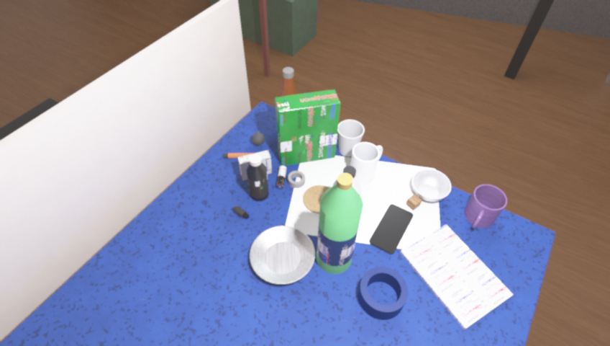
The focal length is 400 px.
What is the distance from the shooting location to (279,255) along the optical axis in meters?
1.003

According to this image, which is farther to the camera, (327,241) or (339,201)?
(327,241)

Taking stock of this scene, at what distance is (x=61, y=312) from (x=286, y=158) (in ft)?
2.177

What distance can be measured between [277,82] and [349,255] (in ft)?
7.023

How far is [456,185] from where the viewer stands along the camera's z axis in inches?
90.64

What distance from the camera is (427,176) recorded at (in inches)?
45.34

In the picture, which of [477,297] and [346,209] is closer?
[346,209]

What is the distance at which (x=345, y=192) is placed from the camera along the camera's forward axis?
77.5 centimetres

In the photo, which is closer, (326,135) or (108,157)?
(108,157)

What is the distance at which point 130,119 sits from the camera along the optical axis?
997 millimetres

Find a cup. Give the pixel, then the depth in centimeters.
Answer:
(349, 131), 122.3 centimeters

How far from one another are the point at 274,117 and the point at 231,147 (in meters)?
0.187

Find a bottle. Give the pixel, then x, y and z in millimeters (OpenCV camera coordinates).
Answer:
(257, 179), at (-121, 16, 1038)

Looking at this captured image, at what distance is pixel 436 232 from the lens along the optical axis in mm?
1045

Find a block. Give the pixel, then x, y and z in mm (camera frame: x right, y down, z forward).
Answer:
(413, 202), at (292, 78, 1084)

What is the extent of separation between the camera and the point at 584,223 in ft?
7.056

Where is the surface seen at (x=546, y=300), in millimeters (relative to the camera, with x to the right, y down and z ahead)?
(1119, 592, 1873)

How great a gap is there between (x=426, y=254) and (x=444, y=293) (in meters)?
0.103

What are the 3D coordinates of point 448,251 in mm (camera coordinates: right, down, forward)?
(359, 195, 1011)

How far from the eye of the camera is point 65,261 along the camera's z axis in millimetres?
1012
